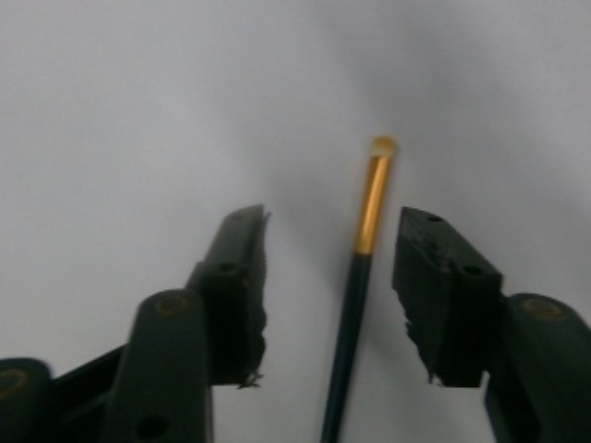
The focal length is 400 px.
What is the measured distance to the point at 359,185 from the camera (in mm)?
152

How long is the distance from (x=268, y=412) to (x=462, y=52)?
15.6 cm

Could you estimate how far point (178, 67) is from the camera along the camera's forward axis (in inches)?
5.96

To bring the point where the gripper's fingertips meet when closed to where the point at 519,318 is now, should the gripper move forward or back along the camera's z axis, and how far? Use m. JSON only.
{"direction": "back", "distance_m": 0.046}

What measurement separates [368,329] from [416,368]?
0.078 feet

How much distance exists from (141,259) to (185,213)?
2.5 cm

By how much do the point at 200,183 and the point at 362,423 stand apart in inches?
4.41

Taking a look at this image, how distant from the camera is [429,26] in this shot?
14.9 centimetres

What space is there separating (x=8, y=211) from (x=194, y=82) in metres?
0.089

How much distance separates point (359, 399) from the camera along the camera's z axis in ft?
0.509

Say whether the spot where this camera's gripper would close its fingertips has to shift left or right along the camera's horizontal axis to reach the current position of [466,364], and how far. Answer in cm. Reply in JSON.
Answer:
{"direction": "right", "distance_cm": 2.5}

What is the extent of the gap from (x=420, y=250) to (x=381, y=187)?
6.4 centimetres

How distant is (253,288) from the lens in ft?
0.267

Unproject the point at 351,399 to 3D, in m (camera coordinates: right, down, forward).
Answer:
(0.022, 0.069, 0.155)

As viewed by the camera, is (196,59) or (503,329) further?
(196,59)

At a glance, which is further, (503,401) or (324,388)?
(324,388)

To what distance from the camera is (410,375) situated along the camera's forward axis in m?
0.155

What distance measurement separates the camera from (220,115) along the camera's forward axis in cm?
15.2

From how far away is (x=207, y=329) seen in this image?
2.72 inches

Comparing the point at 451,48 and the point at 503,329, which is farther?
the point at 451,48

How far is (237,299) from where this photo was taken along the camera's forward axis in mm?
74

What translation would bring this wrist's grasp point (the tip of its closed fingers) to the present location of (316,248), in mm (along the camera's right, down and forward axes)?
(0, 4, 41)

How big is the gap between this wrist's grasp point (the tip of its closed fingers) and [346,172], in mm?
48

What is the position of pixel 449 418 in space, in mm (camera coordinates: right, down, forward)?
(60, 76, 155)

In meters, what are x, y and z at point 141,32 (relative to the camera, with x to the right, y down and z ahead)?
(-0.059, -0.072, 0.151)
